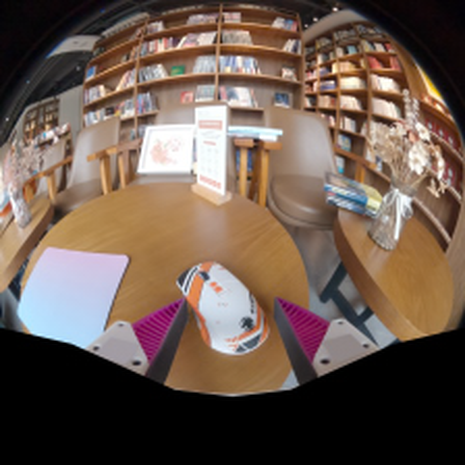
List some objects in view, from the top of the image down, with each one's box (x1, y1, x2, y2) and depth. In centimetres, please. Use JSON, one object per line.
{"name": "book", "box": [195, 85, 216, 102], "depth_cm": 134.2}
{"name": "book", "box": [274, 91, 291, 108], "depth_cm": 145.8}
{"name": "book", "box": [181, 91, 195, 104], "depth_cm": 151.5}
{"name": "brown leather chair", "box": [129, 102, 237, 191], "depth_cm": 83.7}
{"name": "brown leather chair", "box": [264, 106, 336, 228], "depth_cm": 78.1}
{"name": "white table sign", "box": [195, 106, 228, 195], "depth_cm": 32.5}
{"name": "white framed picture", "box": [137, 125, 195, 174], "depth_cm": 83.6}
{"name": "book", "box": [338, 133, 351, 152], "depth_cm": 211.4}
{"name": "book", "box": [324, 172, 382, 212], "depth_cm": 40.2}
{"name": "white orange computer mouse", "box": [176, 262, 270, 355], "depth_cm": 15.3}

